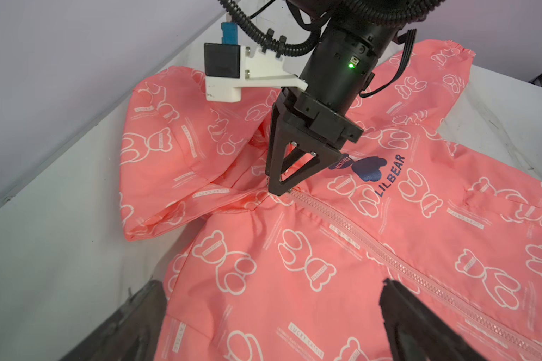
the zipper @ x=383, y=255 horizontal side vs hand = Right.
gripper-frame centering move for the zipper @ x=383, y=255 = Right 123 mm, down 131 mm.
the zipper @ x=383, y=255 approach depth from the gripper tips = 138 mm.
